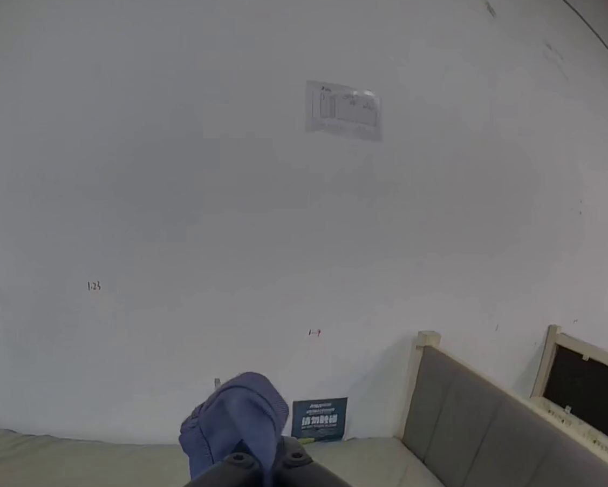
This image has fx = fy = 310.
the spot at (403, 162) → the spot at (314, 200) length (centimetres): 30.8
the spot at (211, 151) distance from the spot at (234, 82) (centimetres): 21.3
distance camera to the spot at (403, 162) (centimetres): 89.7
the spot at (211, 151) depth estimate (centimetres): 76.4
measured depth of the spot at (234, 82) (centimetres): 77.4
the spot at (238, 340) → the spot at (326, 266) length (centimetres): 31.5
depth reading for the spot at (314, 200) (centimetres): 83.1
